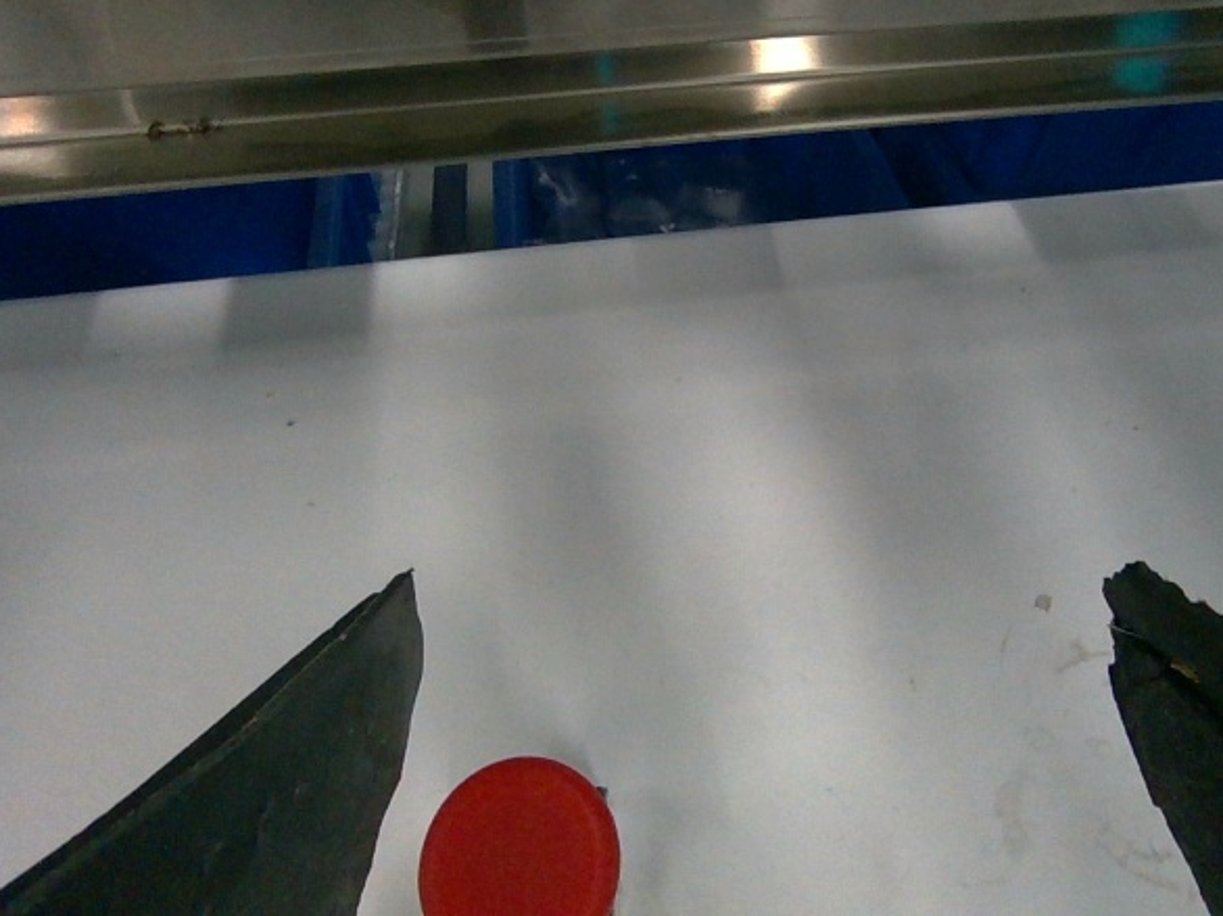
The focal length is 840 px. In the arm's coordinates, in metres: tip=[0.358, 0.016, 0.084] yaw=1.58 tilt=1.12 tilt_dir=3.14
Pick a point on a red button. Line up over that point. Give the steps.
Red button: pixel (520, 841)
Spot straight below the gripper: (714, 826)
Offset right in the image ≈ -0.039 m
Offset up in the image ≈ -0.014 m
Image right, in the arm's axes = (cos(yaw), sin(yaw)) = (cos(1.58), sin(1.58)) = (-0.009, 1.000)
Image up, in the arm's axes = (-sin(yaw), cos(yaw)) = (-1.000, -0.009)
Move = offset right × image right + offset up × image up = -0.039 × (-0.009, 1.000) + (-0.014) × (-1.000, -0.009) = (0.014, -0.039) m
Target = tip + move = (0.358, 0.016) + (0.014, -0.039) = (0.372, -0.023) m
Distance to move = √(0.014² + (-0.039)²) = 0.041 m
Lined up before the move (within 0.02 m)? 0.041 ≥ 0.02, so no
